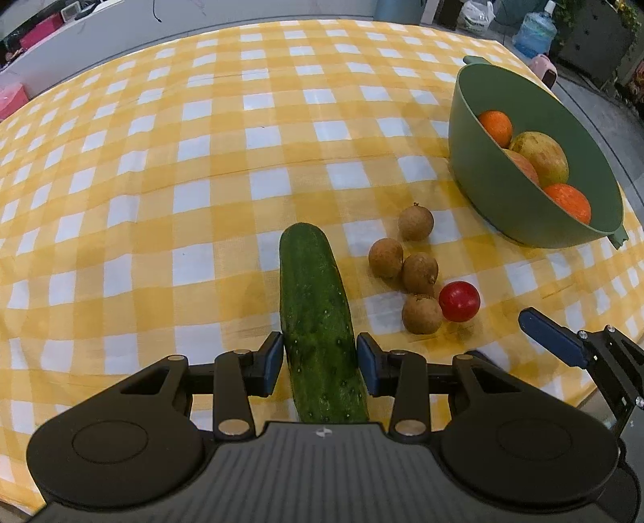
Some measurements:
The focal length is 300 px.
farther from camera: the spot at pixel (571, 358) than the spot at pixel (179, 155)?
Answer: nope
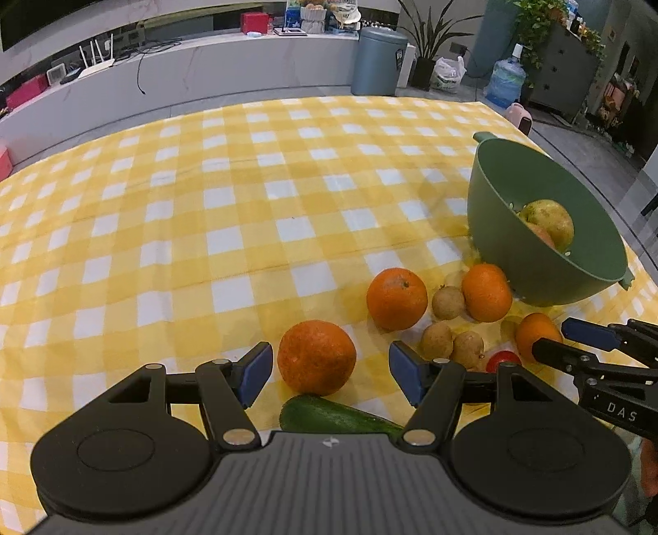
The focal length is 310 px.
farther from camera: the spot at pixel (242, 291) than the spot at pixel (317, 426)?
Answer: yep
